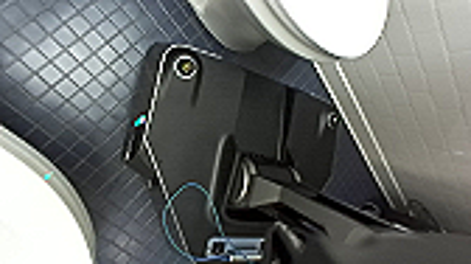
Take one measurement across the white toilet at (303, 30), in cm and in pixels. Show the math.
Physical span ≈ 53.0 cm
Edges: (208, 30), (379, 30)
Span in the image = 379 - 208 = 171 px
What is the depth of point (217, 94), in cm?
65.4
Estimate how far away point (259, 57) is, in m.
1.018
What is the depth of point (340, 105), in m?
1.274
